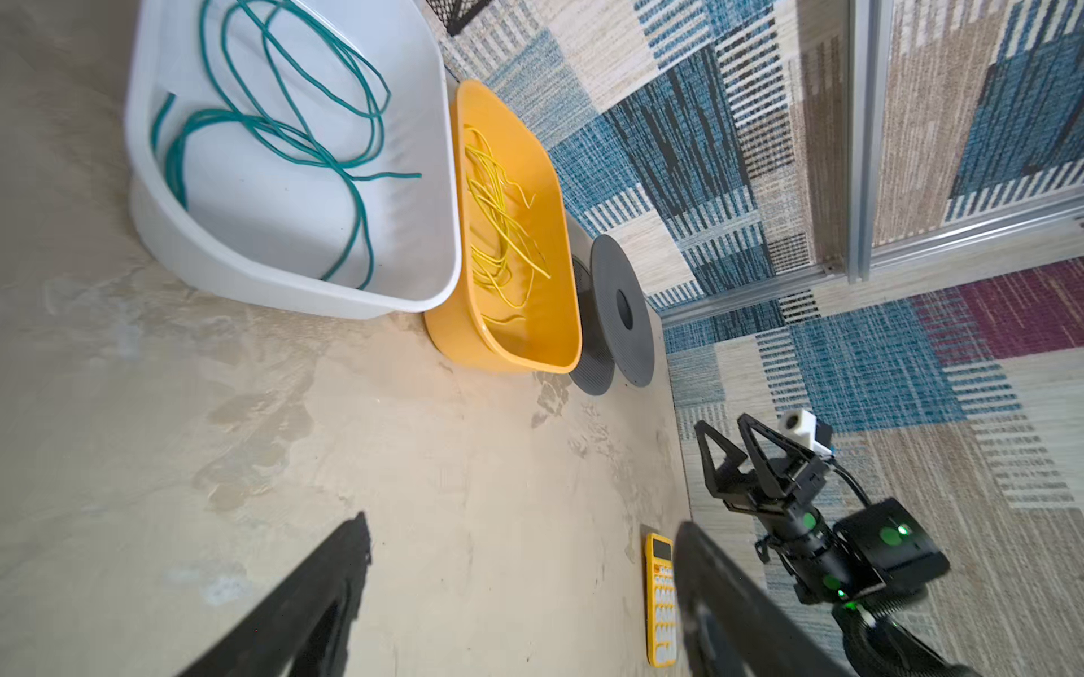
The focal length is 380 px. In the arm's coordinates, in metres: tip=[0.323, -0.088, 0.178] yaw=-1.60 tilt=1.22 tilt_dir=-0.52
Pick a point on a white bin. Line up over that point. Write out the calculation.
White bin: pixel (291, 224)
Where the gripper would land: (241, 552)
Offset right in the image ≈ -0.030 m (measured parallel to the ground, though from here the point appears right of the landing spot)
Offset up in the image ≈ 0.166 m
Image right, in the arm's axes = (cos(yaw), sin(yaw)) = (cos(-1.60), sin(-1.60)) = (-0.029, -1.000)
Image up, in the arm's axes = (-sin(yaw), cos(yaw)) = (1.000, -0.029)
Move = offset right × image right + offset up × image up = -0.030 × (-0.029, -1.000) + 0.166 × (1.000, -0.029) = (0.167, 0.025) m
New position = tip + move = (0.323, -0.088) + (0.167, 0.025) = (0.490, -0.063) m
Length of the move = √(0.167² + 0.025²) = 0.169 m
Lined up already (within 0.02 m)? 0.169 ≥ 0.02, so no
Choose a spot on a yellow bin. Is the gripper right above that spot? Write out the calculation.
Yellow bin: pixel (532, 344)
Where the gripper would land: (241, 552)
Offset right in the image ≈ 0.208 m
Offset up in the image ≈ 0.180 m
Image right, in the arm's axes = (cos(yaw), sin(yaw)) = (cos(-1.60), sin(-1.60)) = (-0.029, -1.000)
Image up, in the arm's axes = (-sin(yaw), cos(yaw)) = (1.000, -0.029)
Move = offset right × image right + offset up × image up = 0.208 × (-0.029, -1.000) + 0.180 × (1.000, -0.029) = (0.174, -0.213) m
New position = tip + move = (0.323, -0.088) + (0.174, -0.213) = (0.497, -0.301) m
Length of the move = √(0.174² + (-0.213)²) = 0.275 m
Lined up (within 0.02 m)? 0.275 ≥ 0.02, so no
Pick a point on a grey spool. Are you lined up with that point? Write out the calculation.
Grey spool: pixel (615, 308)
Where the gripper would land: (241, 552)
Offset right in the image ≈ 0.314 m
Offset up in the image ≈ 0.252 m
Image right, in the arm's axes = (cos(yaw), sin(yaw)) = (cos(-1.60), sin(-1.60)) = (-0.029, -1.000)
Image up, in the arm's axes = (-sin(yaw), cos(yaw)) = (1.000, -0.029)
Move = offset right × image right + offset up × image up = 0.314 × (-0.029, -1.000) + 0.252 × (1.000, -0.029) = (0.243, -0.321) m
New position = tip + move = (0.323, -0.088) + (0.243, -0.321) = (0.566, -0.409) m
Length of the move = √(0.243² + (-0.321)²) = 0.403 m
Lined up (within 0.02 m)? 0.403 ≥ 0.02, so no
